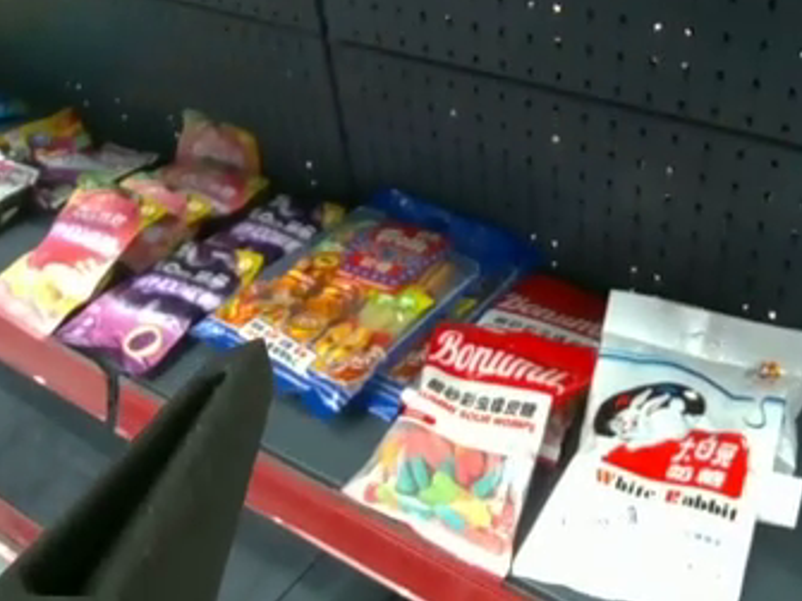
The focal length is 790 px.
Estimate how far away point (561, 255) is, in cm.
69.6
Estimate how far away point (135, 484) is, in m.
0.09
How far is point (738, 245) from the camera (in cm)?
60.1
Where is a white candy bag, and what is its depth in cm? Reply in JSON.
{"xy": [681, 470], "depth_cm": 49.5}
